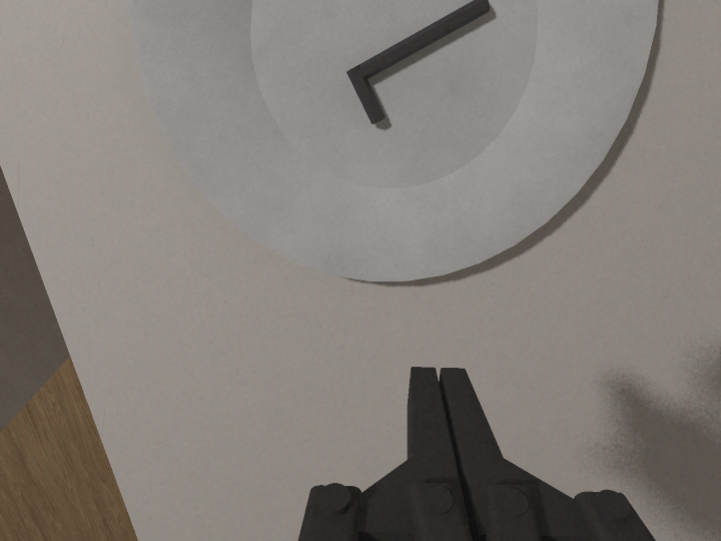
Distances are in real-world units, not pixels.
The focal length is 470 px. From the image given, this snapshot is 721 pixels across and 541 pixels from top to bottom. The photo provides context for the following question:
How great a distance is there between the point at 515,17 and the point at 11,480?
1.589m

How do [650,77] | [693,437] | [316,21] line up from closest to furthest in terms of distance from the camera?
1. [316,21]
2. [650,77]
3. [693,437]

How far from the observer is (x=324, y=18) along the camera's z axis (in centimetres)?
23.0

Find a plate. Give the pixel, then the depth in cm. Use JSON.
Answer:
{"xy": [438, 143], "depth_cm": 25.7}

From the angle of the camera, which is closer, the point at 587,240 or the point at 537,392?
the point at 587,240

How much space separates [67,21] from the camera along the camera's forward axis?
9.06 inches

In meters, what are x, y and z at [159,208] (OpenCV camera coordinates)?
(-0.115, -0.035, 0.270)

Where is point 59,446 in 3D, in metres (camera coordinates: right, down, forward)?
(-0.776, 0.453, 1.212)

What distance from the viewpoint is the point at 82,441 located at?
3.966 feet

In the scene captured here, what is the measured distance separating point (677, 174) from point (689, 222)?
3.3 cm

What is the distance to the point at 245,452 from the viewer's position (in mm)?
347

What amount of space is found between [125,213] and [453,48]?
0.201m

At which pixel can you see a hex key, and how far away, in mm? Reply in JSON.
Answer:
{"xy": [407, 50], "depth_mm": 231}

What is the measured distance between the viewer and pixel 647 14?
0.739 feet

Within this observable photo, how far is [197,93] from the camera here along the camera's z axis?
0.770 ft

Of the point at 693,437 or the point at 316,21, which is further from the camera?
the point at 693,437

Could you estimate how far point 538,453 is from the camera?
1.176 ft

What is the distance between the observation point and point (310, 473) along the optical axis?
1.173ft

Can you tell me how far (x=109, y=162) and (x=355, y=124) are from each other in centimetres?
13.7
